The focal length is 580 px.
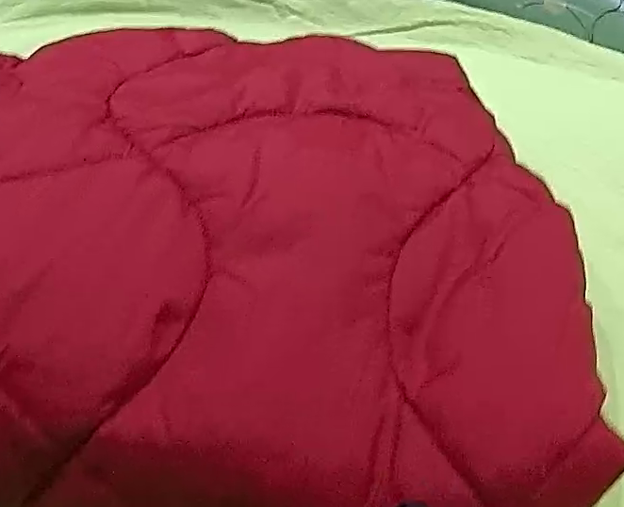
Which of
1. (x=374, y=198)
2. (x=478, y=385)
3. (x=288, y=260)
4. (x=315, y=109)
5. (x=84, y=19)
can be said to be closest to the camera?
(x=478, y=385)

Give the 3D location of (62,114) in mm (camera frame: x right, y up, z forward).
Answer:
(-113, 69, 249)

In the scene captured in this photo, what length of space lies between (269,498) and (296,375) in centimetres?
3.5

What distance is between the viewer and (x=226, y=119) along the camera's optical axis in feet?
0.832

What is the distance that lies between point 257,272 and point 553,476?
0.367 ft

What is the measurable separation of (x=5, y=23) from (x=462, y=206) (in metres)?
0.590

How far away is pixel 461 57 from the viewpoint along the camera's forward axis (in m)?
0.576

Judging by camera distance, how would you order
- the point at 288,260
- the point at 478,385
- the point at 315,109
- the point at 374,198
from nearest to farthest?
the point at 478,385 < the point at 288,260 < the point at 374,198 < the point at 315,109

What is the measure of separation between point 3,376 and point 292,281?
0.314 ft

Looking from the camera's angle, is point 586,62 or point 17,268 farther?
point 586,62

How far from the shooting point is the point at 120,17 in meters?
0.586

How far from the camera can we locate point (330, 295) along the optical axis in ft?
0.600

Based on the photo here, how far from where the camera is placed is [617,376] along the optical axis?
263mm

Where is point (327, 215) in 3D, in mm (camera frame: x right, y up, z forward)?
(6, 14, 207)

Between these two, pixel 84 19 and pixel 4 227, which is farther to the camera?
pixel 84 19

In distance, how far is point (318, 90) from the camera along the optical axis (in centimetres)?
28.5

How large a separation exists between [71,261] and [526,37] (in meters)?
0.597

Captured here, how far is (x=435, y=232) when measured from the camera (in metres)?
0.216

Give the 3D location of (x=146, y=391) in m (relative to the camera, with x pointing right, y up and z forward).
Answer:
(-0.046, -0.039, 0.155)

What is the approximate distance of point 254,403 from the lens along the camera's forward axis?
154mm

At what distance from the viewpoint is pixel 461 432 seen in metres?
0.156

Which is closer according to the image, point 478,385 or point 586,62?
point 478,385

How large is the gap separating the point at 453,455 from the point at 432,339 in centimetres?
3.8
